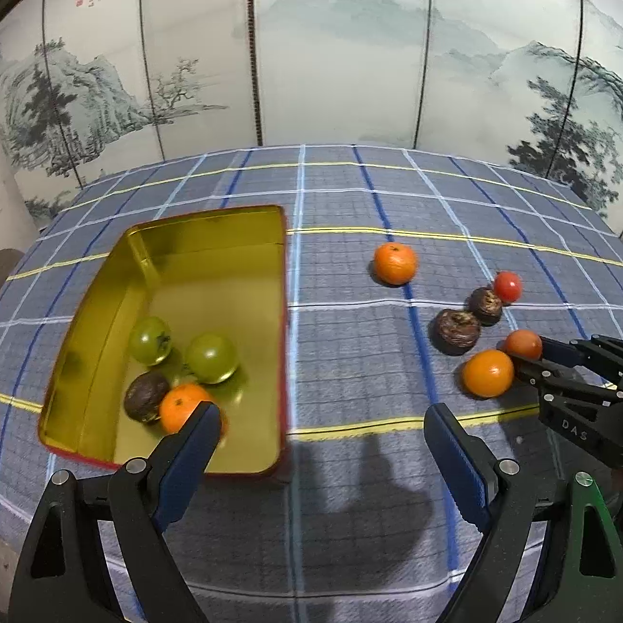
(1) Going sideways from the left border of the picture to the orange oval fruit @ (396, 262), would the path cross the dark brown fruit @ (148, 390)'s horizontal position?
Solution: Yes.
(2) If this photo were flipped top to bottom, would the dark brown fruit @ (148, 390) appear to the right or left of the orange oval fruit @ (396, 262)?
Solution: Left.
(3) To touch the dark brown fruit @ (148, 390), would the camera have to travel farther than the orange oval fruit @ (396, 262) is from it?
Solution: No.
